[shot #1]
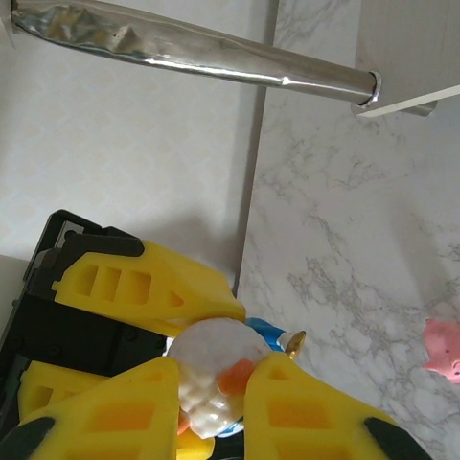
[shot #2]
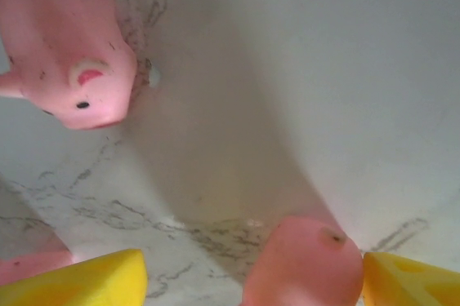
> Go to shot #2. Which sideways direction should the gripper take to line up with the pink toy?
right
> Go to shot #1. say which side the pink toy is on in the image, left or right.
right
